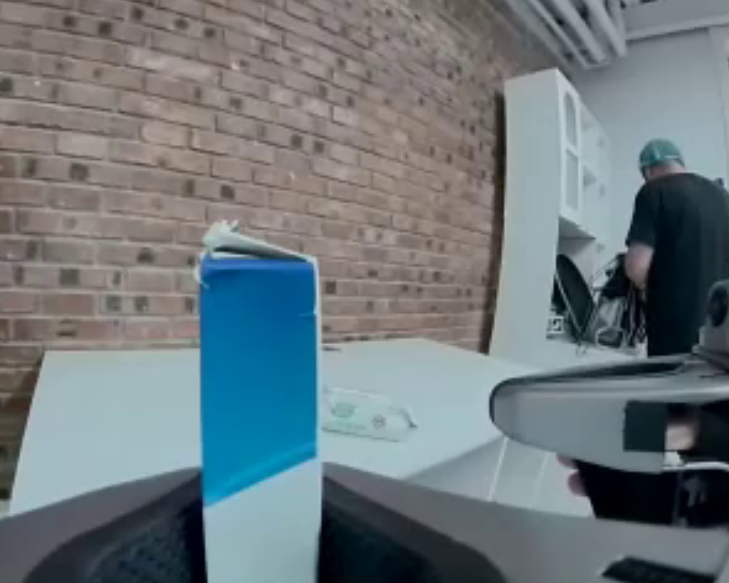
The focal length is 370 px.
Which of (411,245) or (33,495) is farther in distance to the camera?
(411,245)

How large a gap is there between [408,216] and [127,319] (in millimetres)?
1010

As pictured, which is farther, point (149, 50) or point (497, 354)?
point (497, 354)

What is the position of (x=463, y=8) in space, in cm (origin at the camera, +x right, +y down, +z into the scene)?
(54.0, -129.9, 156.9)

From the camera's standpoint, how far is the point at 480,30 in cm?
167.7

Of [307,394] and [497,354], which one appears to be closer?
[307,394]

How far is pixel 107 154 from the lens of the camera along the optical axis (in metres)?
0.647

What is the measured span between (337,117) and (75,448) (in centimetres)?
108.5

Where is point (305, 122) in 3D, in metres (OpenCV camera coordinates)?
(-0.150, -0.486, 1.012)

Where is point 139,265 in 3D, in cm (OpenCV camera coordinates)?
(-49.9, -6.0, 73.2)

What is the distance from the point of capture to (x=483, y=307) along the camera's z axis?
1.851 meters

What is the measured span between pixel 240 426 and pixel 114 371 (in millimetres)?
690

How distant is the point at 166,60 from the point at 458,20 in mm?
1396

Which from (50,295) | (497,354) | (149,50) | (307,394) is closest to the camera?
(307,394)

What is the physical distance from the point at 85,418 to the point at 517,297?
1717 mm

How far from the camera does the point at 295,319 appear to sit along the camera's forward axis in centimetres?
7.6

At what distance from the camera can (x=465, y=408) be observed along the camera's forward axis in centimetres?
72.2

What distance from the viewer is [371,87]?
1185 mm

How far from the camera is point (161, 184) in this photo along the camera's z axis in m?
0.746

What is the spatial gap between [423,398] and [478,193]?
121.6 centimetres

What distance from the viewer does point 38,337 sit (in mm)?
583

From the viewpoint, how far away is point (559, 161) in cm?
158.4

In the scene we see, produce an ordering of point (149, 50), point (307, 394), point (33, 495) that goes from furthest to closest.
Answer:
point (149, 50) → point (33, 495) → point (307, 394)
